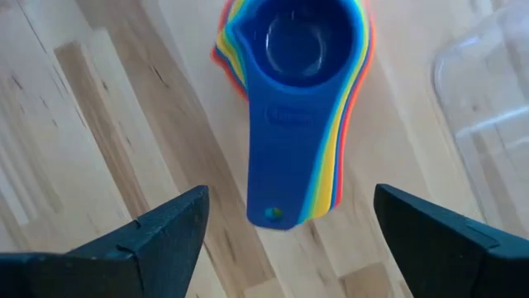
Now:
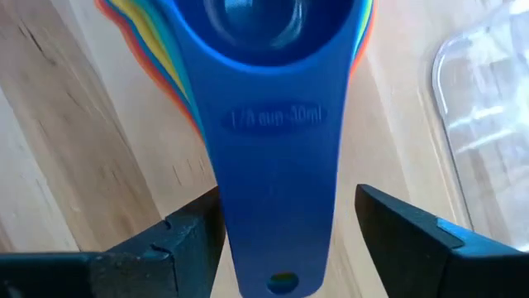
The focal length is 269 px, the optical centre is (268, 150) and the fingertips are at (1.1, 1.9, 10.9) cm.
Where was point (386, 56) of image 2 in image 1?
[396, 62]
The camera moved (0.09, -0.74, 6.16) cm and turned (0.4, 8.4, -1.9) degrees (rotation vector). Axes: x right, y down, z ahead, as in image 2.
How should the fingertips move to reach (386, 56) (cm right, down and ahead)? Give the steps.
In image 1: (396, 62)
Lens distortion: small
With the camera's turn undone = (396, 62) rotated by (-0.4, -8.4, 1.9) degrees = (353, 72)
Disparity in x = 353 − 386 = -33 px
Pixels from centre = 353 − 268 = 85 px
Depth = (focal length × move right − pixels from centre × move ahead) ÷ disparity = (269 × 0.09 − 85 × 6.16) ÷ (-33) = (24.21 − 523.6) ÷ (-33) = -499.39 ÷ (-33) = 15.1 cm
Right of the camera = (x − centre x) × depth ÷ focal length = (386 − 268) × 15.1 ÷ 269 = 6.6 cm
Down from the camera = (y − centre y) × depth ÷ focal length = (56 − 150) × 15.1 ÷ 269 = -5.3 cm
Offset = (right, down, depth) − fingertips = (6.6, -5.3, 15.1) − (1.1, 1.9, 10.9) = (5.5, -7.2, 4.2) cm
Between the fingers? no
